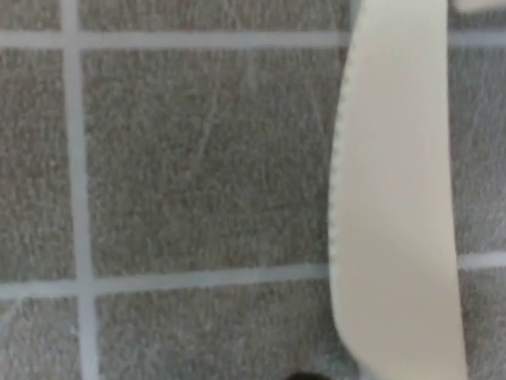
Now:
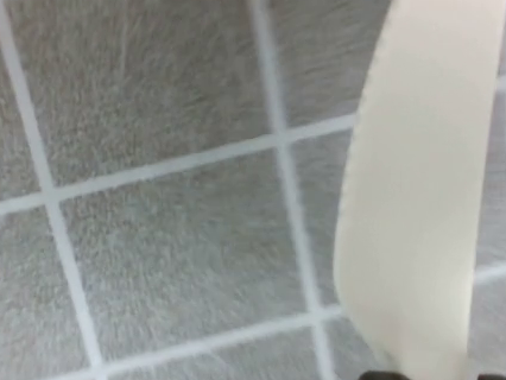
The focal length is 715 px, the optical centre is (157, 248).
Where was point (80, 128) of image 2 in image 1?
[139, 211]
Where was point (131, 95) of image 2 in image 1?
[207, 184]
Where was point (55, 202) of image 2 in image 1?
[89, 294]
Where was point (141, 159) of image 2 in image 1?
[204, 262]
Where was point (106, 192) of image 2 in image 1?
[154, 294]
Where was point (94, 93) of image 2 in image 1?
[165, 173]
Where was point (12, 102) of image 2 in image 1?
[64, 165]
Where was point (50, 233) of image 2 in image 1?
[75, 332]
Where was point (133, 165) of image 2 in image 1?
[193, 267]
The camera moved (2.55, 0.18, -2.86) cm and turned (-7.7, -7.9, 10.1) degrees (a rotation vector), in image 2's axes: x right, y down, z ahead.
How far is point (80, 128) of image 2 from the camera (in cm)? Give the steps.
Match in image 1: (139, 211)
Lens distortion: small
Corrected for the turn = (139, 211) rotated by (7.7, 7.9, -10.1) degrees = (223, 108)
Parallax in x = 223 - 80 = 143 px
Pixels from centre = 223 - 157 = 66 px
Depth = (focal length × move right - pixels from centre × move ahead) / parallax = (715 × 2.55 - 66 × (-2.86)) / 143 = (1823.25 - (-188.76)) / 143 = 2012.01 / 143 = 14.1 cm
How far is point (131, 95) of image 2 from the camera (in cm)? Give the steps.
Match in image 1: (207, 184)
Lens distortion: small
Corrected for the turn = (207, 184) rotated by (7.7, 7.9, -10.1) degrees = (288, 66)
Parallax in x = 288 - 131 = 157 px
Pixels from centre = 288 - 157 = 131 px
Depth = (focal length × move right - pixels from centre × move ahead) / parallax = (715 × 2.55 - 131 × (-2.86)) / 157 = (1823.25 - (-374.66)) / 157 = 2197.91 / 157 = 14.0 cm
